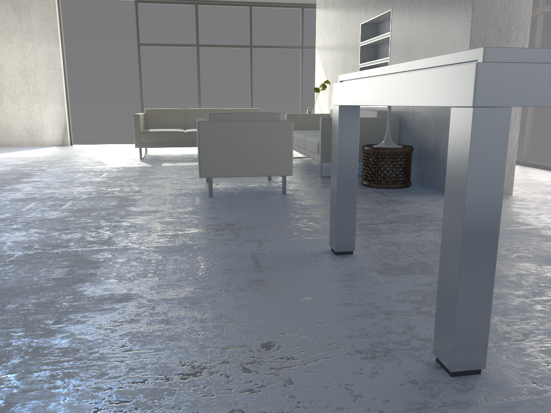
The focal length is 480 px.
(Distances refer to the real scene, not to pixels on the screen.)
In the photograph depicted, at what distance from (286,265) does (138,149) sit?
19.9ft

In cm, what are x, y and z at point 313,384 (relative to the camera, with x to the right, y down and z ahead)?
(10, 47, 126)

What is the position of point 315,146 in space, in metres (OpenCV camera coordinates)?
(0.40, -0.61, 4.82)

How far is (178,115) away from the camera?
6.88 meters

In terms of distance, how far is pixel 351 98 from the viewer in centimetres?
200

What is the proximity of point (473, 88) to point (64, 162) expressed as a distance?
19.3 feet

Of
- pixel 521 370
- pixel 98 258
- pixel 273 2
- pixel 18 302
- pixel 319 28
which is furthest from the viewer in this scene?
pixel 273 2

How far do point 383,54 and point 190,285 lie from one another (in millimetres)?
4591

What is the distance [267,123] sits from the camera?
12.2 ft

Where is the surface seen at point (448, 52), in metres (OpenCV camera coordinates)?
(1.40, -1.24, 3.85)

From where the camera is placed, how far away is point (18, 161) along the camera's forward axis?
613cm

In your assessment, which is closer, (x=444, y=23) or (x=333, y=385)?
(x=333, y=385)

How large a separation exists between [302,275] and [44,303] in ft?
3.32

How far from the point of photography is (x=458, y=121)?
47.1 inches

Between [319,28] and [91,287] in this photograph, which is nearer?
[91,287]

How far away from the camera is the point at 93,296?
6.04 ft

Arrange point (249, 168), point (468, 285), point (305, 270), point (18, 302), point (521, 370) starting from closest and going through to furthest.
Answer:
1. point (468, 285)
2. point (521, 370)
3. point (18, 302)
4. point (305, 270)
5. point (249, 168)

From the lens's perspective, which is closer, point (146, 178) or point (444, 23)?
point (444, 23)

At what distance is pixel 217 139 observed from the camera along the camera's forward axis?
12.1 feet

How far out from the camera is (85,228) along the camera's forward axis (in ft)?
9.28

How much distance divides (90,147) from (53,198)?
464 cm

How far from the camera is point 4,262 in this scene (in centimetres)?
223

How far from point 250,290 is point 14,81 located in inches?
310
